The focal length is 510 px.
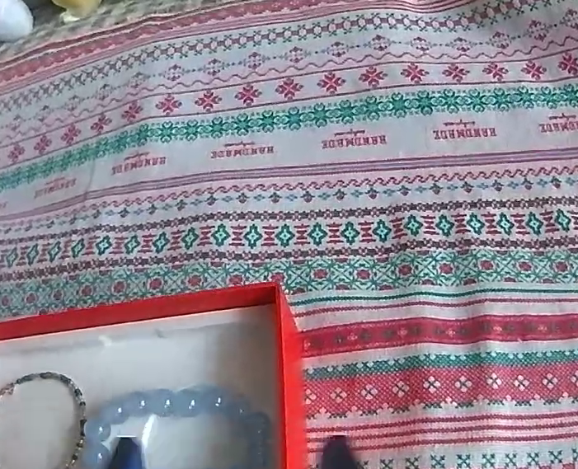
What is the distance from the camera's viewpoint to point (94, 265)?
0.916 feet

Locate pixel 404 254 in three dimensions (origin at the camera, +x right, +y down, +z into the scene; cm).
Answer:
(6.1, 0.9, 26.3)

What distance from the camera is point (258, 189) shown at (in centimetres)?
30.6

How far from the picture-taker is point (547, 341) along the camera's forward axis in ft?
0.706

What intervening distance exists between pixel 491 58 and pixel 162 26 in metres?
0.260

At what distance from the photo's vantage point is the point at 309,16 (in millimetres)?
370

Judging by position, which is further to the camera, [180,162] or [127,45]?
[127,45]

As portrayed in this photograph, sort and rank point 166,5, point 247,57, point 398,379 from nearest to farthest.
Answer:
point 398,379 < point 247,57 < point 166,5

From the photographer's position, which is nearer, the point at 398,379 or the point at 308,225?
the point at 398,379

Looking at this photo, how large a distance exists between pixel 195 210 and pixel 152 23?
0.215m

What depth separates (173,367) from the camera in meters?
0.207

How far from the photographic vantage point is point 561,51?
304 millimetres

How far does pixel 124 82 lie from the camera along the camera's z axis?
1.211 feet

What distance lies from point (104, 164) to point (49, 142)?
2.82 inches

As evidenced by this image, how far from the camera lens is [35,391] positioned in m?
0.214

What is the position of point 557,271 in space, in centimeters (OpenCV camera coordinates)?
(14.2, 1.4, 24.1)

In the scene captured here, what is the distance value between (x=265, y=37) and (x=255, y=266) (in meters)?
0.193
